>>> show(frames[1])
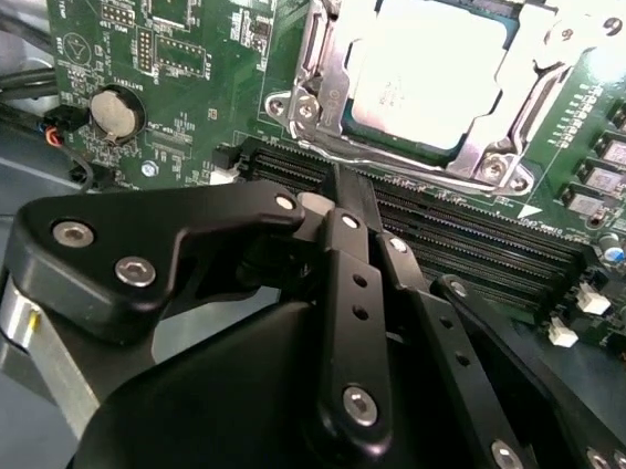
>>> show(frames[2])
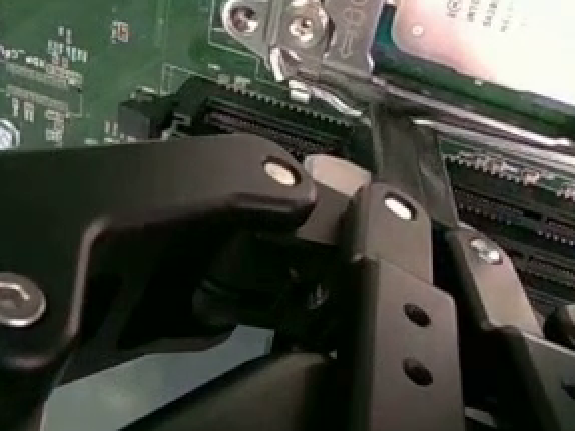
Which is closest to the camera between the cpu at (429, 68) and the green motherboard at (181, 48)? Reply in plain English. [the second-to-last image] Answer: In the comparison between the cpu at (429, 68) and the green motherboard at (181, 48), the closer to the camera is the cpu.
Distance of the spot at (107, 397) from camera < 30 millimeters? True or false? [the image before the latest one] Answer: false
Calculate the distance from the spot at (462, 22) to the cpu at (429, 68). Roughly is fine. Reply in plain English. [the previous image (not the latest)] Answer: Measured point to point, the spot at (462, 22) and the cpu at (429, 68) are 16 millimeters apart.
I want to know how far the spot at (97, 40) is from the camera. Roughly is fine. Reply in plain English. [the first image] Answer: The photo places the spot at (97, 40) at a depth of 167 millimeters.
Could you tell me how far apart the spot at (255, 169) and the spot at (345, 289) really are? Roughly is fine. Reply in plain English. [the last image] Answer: distance from the spot at (255, 169) to the spot at (345, 289) is roughly 22 millimeters
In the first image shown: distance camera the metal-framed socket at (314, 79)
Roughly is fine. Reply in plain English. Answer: The z-distance from the camera to the metal-framed socket at (314, 79) is 150 millimeters.
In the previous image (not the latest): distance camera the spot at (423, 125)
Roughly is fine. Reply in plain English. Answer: The z-distance from the camera to the spot at (423, 125) is 148 millimeters.
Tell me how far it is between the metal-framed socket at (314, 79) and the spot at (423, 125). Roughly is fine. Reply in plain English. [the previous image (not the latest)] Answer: distance from the metal-framed socket at (314, 79) to the spot at (423, 125) is roughly 40 millimeters
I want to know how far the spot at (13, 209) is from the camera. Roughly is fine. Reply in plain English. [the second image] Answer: The spot at (13, 209) sits 82 millimeters from the camera.
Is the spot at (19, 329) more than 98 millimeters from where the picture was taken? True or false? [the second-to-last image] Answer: false
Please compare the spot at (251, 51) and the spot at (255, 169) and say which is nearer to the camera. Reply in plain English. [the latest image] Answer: Out of the spot at (251, 51) and the spot at (255, 169), closest to the camera is the spot at (255, 169).
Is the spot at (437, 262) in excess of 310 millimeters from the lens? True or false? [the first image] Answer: false
